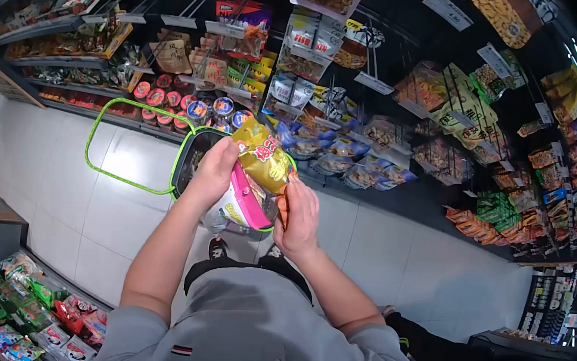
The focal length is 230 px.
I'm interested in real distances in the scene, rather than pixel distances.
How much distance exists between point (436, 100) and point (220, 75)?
2.827 ft

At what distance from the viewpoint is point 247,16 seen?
56.5 cm

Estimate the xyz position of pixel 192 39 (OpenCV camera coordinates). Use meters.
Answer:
(-0.398, -0.625, 0.807)

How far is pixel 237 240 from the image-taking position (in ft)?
4.114

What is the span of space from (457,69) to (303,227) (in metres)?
0.881

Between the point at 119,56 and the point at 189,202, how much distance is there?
994 millimetres

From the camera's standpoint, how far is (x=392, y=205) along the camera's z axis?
1549 mm

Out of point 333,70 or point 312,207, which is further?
point 333,70

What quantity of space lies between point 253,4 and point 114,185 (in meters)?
1.347

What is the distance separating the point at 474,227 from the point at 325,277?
5.749ft

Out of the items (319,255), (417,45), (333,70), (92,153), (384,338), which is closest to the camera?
(384,338)

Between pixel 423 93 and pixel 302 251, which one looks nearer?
pixel 302 251

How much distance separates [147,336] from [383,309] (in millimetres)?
1783

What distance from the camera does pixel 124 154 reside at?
3.849 feet

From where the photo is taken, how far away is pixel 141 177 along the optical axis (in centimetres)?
118.2

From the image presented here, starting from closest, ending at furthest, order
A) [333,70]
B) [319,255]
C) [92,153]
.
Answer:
[319,255] < [333,70] < [92,153]

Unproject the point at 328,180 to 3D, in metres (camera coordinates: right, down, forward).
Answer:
(0.241, 0.000, 1.391)

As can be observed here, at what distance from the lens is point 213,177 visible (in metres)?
0.337

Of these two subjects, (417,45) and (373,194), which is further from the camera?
(373,194)

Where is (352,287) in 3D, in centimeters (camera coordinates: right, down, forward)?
(12.0, 19.1, 37.4)

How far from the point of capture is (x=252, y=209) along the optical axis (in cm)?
35.7

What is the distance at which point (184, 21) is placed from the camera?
43.6cm

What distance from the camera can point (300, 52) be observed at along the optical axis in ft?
1.614
